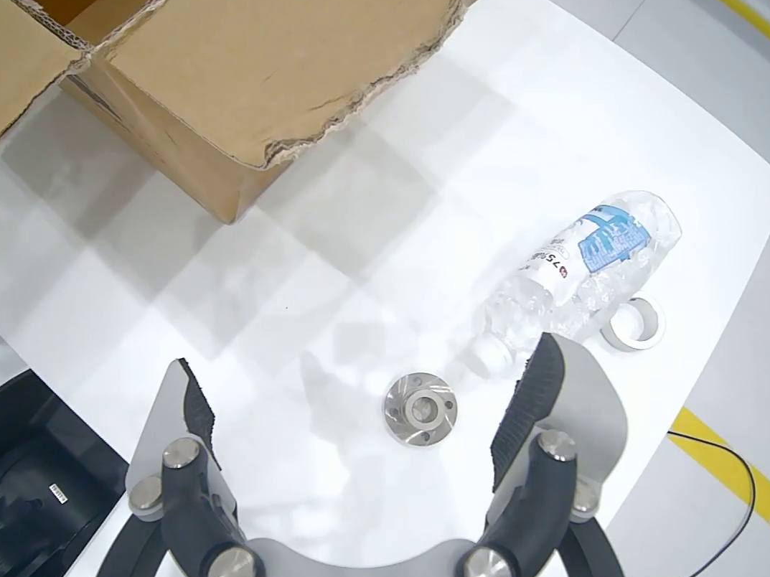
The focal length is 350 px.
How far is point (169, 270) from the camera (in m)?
0.286
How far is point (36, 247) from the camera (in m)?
0.285
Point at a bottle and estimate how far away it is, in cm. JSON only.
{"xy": [591, 268], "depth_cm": 23.9}
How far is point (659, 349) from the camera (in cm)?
28.8
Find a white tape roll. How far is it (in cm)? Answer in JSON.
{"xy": [652, 316], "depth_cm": 28.3}
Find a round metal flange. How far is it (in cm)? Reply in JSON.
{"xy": [419, 405], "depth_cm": 27.3}
